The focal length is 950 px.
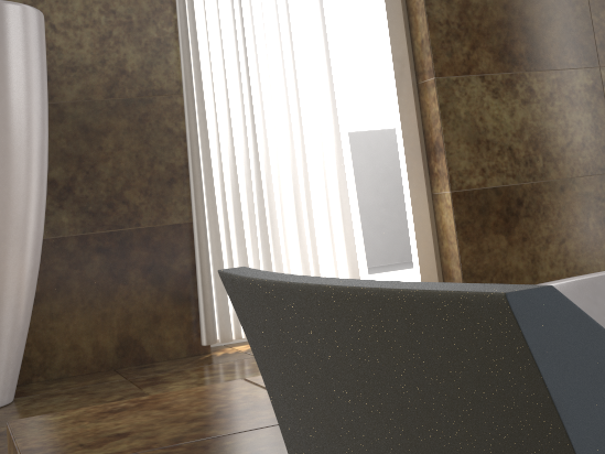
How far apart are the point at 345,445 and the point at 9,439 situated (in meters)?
0.96

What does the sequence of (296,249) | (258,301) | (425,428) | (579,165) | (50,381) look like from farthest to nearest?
(579,165) → (296,249) → (50,381) → (258,301) → (425,428)

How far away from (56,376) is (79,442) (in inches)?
56.6

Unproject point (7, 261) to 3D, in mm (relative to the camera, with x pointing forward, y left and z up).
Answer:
(2154, 652, -72)

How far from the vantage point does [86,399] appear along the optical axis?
2204mm

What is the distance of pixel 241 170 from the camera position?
8.83ft

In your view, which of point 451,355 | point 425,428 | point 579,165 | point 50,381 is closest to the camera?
point 451,355

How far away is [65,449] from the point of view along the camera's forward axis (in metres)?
1.15

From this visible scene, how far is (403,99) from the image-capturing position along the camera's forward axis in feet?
9.97

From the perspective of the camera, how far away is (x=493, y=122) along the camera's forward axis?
3033 millimetres

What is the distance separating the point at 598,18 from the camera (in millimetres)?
3192

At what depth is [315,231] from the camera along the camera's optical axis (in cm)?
280

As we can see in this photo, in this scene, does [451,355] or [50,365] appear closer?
[451,355]

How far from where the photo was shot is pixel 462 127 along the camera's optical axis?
9.82ft

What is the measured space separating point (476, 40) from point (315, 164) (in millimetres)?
701

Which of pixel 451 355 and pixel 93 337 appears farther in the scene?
pixel 93 337

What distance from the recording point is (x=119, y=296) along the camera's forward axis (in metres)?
2.62

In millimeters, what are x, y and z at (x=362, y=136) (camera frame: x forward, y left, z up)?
(5693, -356, 543)

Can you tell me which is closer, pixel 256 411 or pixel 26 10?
pixel 256 411

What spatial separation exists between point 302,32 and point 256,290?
2.36 meters

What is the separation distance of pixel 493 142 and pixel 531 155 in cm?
15

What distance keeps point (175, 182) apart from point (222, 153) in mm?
153

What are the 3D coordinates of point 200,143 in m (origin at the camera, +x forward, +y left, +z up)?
(2.69, 0.29, 0.23)
